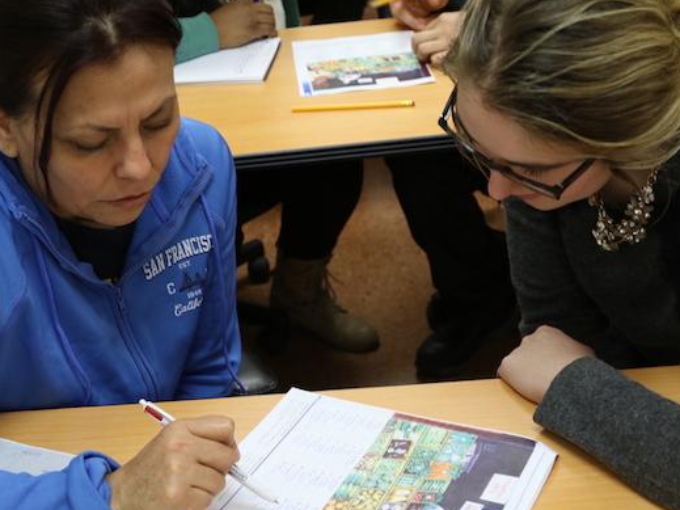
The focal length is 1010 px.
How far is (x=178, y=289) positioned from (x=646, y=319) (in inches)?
25.5

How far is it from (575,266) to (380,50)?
40.5 inches

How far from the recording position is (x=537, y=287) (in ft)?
4.82

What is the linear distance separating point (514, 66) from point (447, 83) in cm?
103

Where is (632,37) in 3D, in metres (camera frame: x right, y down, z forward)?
(0.30, -0.22, 1.04)

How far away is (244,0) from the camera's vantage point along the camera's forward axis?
7.95ft

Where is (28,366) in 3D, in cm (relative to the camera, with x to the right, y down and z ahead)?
(-39, 14, 125)

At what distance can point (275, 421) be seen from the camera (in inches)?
46.9

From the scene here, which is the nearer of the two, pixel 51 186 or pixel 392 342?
pixel 51 186

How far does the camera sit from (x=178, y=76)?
7.30 feet

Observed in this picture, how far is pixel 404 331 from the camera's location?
275 cm

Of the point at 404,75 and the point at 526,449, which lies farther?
the point at 404,75

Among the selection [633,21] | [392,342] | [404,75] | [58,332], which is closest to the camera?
[633,21]

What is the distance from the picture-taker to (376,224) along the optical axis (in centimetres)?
329

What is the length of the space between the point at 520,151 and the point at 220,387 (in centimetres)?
63

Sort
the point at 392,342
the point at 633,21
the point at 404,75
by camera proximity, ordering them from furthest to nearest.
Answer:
1. the point at 392,342
2. the point at 404,75
3. the point at 633,21

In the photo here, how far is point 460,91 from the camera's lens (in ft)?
3.81

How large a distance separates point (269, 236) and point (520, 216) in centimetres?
192

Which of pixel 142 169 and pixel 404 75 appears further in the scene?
pixel 404 75

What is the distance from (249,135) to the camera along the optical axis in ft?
6.37

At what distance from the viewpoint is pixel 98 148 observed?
1.16 m

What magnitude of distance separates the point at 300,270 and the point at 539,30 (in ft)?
5.56

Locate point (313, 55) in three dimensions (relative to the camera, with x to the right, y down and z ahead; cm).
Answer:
(-6, -46, 230)
